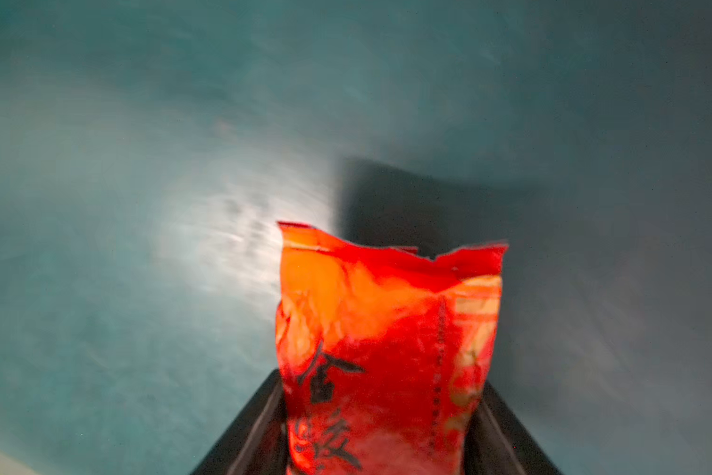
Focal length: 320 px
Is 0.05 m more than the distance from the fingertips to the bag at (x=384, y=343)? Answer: Yes.
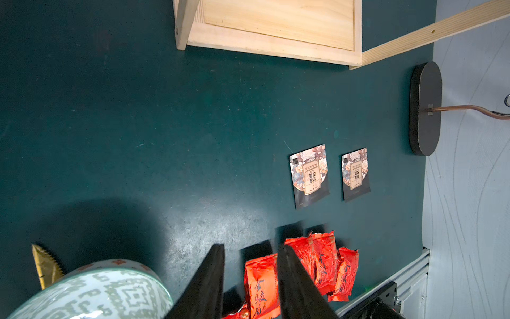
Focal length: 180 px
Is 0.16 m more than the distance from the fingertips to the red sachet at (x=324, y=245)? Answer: No.
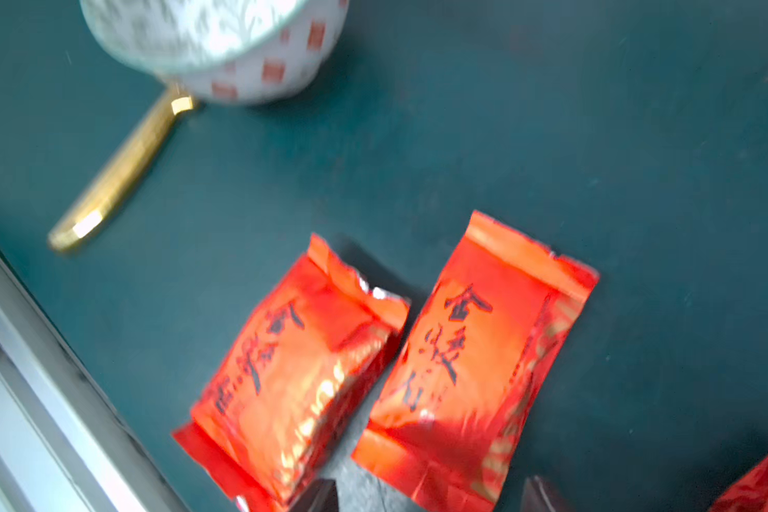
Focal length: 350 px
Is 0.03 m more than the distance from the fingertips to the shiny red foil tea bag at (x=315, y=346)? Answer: No.
